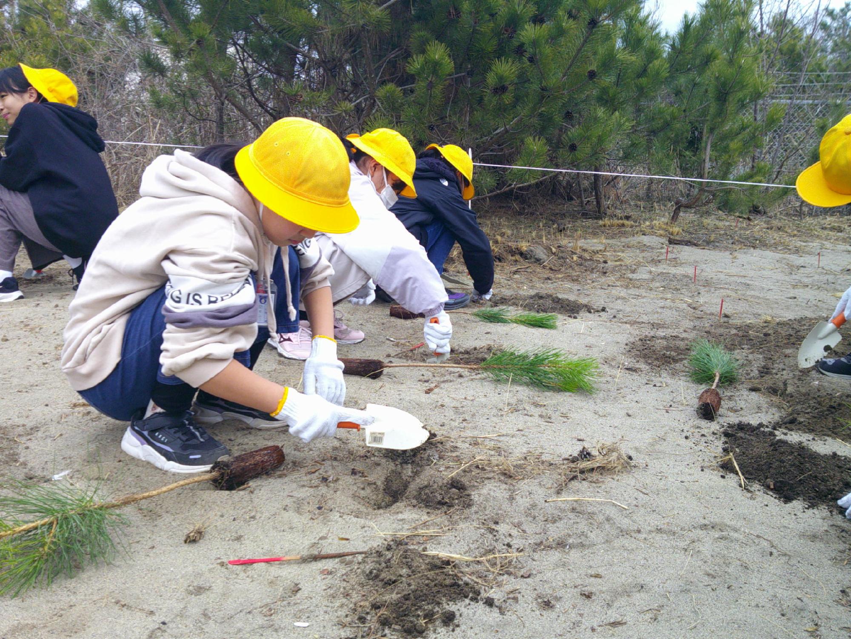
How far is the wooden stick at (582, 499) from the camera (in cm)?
193.9
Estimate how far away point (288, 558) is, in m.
1.65
